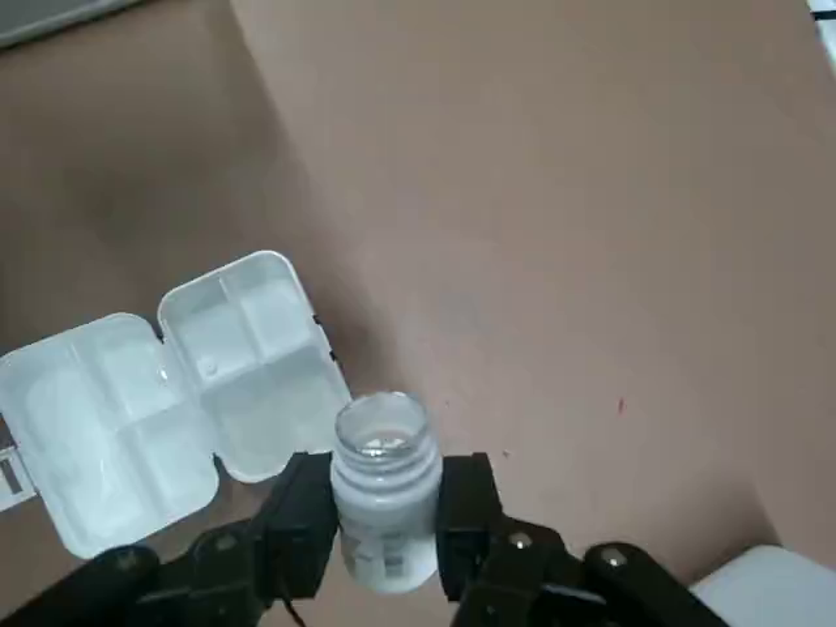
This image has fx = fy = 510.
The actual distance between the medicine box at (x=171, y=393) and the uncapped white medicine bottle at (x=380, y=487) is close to 0.189 m.
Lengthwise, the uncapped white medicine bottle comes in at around 0.054 m.
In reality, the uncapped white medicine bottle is 0.025 m wide.
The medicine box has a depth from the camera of 0.261 m.
